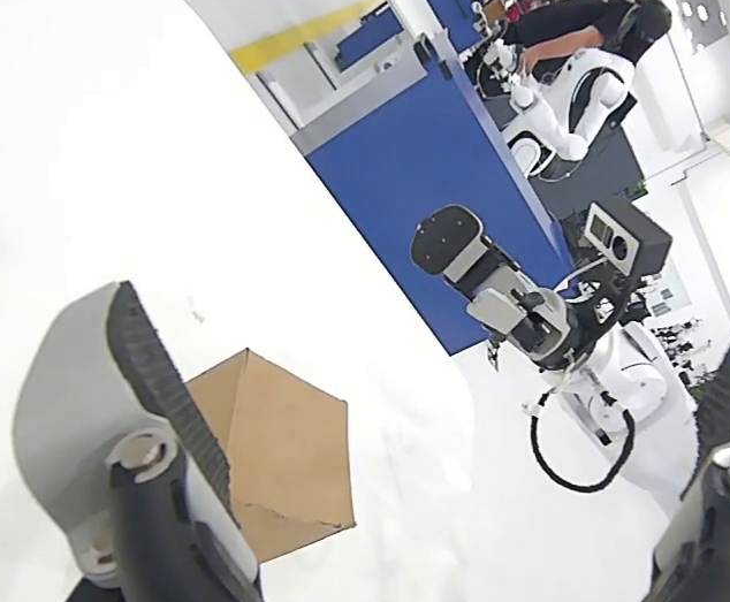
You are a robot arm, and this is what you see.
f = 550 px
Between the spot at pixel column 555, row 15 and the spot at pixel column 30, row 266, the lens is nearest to the spot at pixel column 30, row 266.
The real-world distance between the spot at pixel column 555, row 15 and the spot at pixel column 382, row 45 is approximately 3ft.
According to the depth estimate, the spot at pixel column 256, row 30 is 8ft from the camera.
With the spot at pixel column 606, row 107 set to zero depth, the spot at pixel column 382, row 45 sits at 3ft.
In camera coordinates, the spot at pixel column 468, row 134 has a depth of 4ft.
